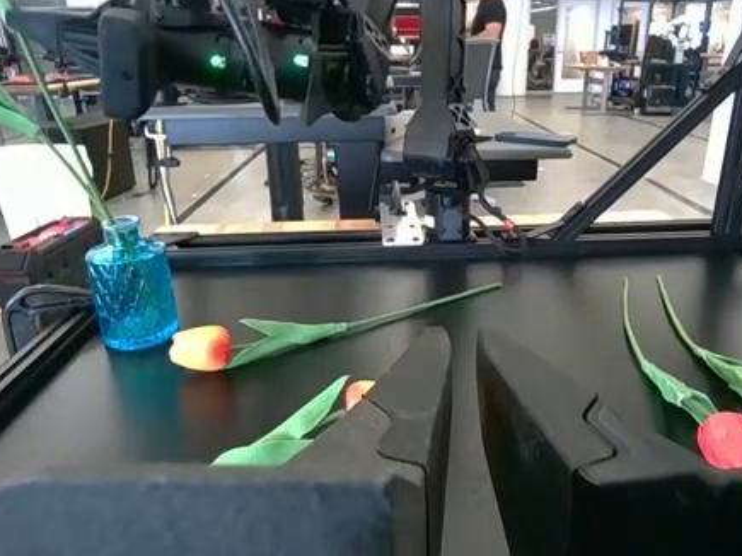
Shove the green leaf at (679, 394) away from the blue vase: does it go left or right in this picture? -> Right.
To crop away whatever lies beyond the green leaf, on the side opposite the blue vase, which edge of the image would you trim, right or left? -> Right.
